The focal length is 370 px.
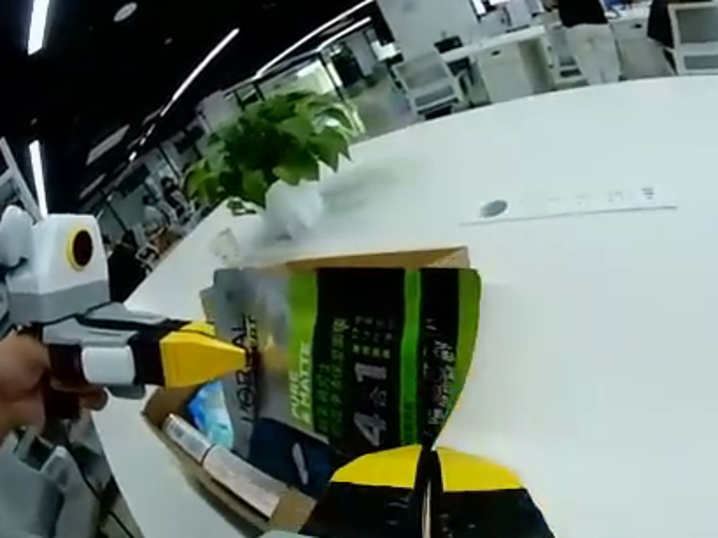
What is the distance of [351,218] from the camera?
717 mm

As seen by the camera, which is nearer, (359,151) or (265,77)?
(359,151)

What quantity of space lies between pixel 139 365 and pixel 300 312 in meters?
0.100

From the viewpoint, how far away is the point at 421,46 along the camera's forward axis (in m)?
4.628

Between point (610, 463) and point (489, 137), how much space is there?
69.6cm

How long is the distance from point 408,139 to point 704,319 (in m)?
0.924

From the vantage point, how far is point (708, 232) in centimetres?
24.5

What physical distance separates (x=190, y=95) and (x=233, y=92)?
817mm

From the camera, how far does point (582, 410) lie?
213mm

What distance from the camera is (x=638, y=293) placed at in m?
0.254

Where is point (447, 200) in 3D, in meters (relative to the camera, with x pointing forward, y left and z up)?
(0.573, -0.139, 0.110)

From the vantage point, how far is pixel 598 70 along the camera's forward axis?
1941mm

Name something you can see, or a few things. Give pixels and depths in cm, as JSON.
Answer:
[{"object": "shoe box", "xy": [375, 256], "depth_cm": 43.6}, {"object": "potted plant", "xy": [272, 148], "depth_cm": 67.4}, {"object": "bench", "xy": [690, 279], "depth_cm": 22.7}, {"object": "pouch", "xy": [358, 367], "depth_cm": 14.0}]

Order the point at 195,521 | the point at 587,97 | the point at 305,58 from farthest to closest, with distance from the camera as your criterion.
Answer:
1. the point at 305,58
2. the point at 587,97
3. the point at 195,521

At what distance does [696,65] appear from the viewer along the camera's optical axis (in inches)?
50.59

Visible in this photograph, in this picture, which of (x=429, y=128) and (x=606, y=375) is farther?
(x=429, y=128)

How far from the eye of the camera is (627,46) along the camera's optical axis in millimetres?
1796

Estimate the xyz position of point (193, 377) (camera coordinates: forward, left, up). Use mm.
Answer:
(181, 91, -57)
